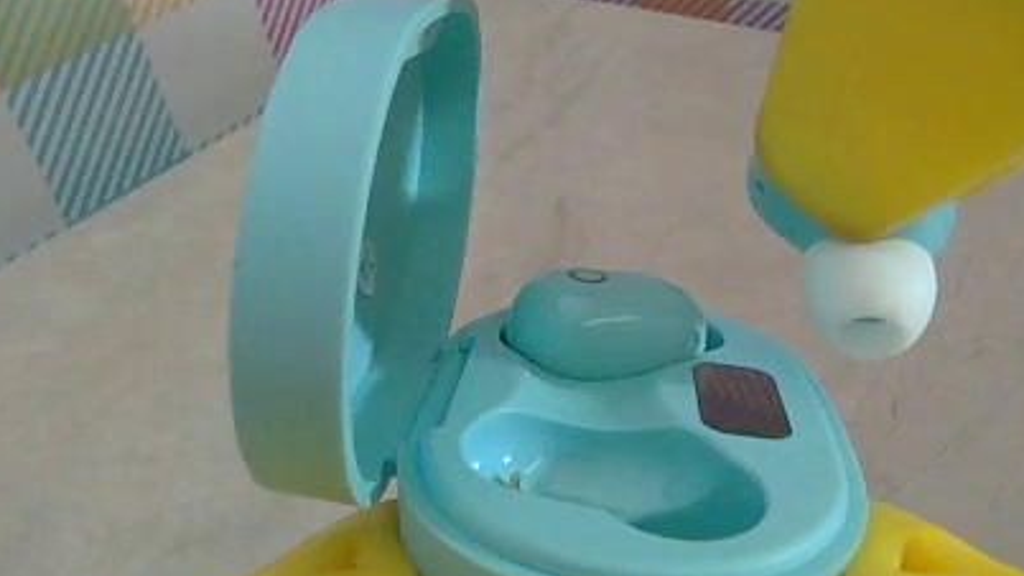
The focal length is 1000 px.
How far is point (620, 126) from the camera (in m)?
0.611
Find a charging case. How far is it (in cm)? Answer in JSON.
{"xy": [630, 541], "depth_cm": 7.0}
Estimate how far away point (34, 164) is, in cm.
56.9
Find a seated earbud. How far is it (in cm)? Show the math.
Pixel: (592, 324)
Edges: (503, 324), (706, 324)
Size in the image = 706 - 503 = 203 px
Actual size: about 2.1 cm
Depth = focal length * actual size / size in the image = 1000 * 2.1 / 203 = 10.3 cm
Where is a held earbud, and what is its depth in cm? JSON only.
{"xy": [872, 289], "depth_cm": 9.1}
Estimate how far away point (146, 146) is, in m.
0.627
